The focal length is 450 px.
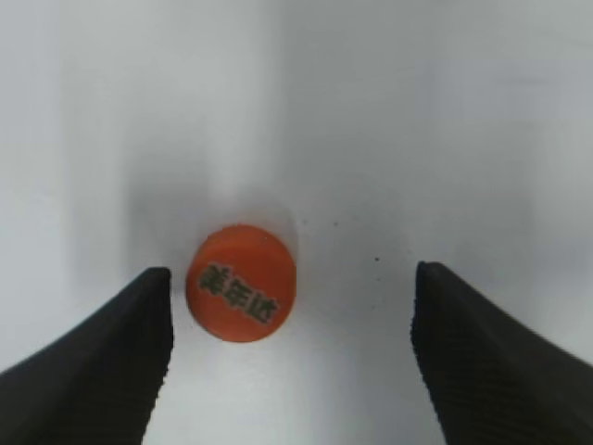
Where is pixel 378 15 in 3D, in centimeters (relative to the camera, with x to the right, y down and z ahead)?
(2.0, -4.7, 11.3)

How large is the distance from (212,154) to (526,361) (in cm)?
8.5

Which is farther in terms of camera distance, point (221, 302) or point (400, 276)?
point (400, 276)

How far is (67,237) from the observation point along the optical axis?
127 mm

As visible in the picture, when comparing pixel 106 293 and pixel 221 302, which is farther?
pixel 106 293

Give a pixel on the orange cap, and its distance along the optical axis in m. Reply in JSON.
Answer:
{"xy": [242, 283], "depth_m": 0.105}

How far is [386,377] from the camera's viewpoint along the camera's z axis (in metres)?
0.132

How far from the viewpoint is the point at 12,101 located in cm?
12.0

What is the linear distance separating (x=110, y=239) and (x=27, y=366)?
54 millimetres

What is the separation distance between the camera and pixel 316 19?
0.374 ft

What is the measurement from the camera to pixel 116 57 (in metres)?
0.117

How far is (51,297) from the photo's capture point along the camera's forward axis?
130 millimetres

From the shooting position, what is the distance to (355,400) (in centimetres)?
13.3

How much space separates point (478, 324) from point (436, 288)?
0.054ft

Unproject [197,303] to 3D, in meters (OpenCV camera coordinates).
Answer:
(-0.024, 0.023, 0.106)

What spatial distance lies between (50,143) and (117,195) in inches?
0.86

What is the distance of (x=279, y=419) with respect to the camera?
0.136m
